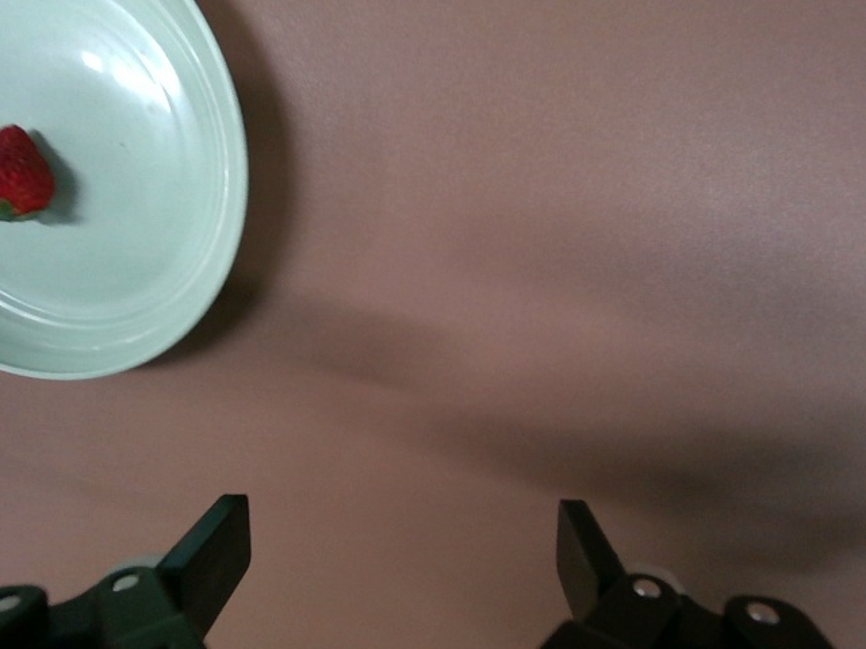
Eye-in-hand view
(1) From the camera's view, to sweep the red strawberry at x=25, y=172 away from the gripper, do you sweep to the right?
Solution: no
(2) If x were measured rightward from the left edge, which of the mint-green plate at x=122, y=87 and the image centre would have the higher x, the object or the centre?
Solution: the centre
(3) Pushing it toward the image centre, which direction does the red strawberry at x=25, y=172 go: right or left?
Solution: right
